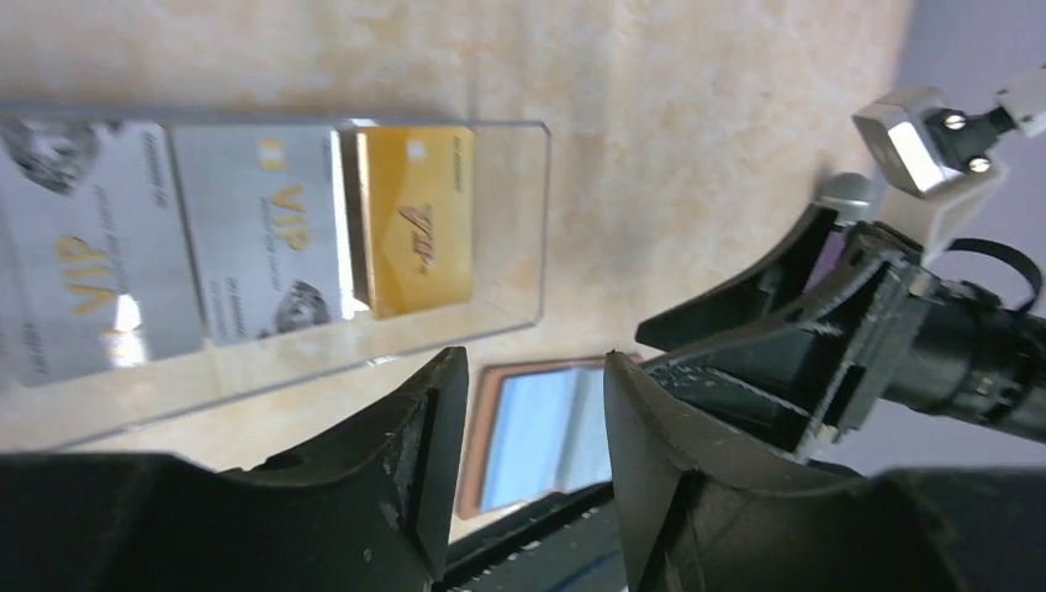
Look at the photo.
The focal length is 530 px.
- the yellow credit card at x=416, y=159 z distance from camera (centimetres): 23.7
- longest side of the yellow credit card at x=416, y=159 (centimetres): 8.4
